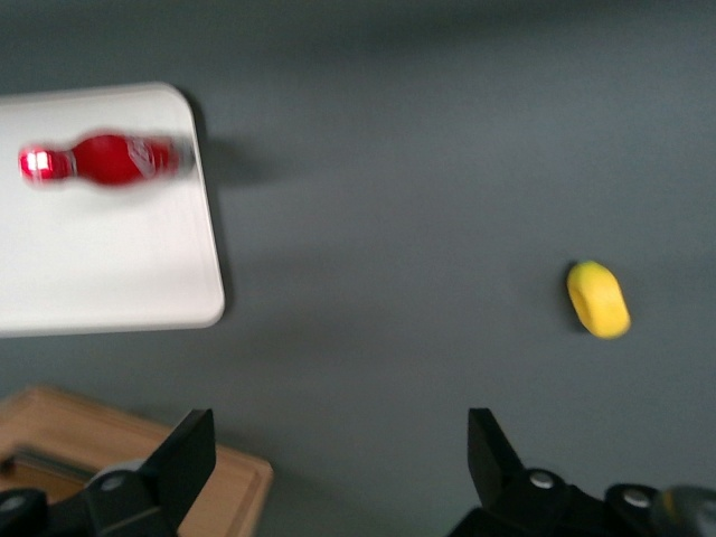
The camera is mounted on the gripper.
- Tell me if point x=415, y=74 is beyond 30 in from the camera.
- nope
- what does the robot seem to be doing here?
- tabletop pick and place
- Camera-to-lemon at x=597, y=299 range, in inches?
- 17.0 in
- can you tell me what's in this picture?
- a grey surface seen from above with a red bottle on a white tray, a small yellow object off to the right, a brown wooden-looking item at the lower left, and black gripper parts along the bottom edge.
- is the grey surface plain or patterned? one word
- plain
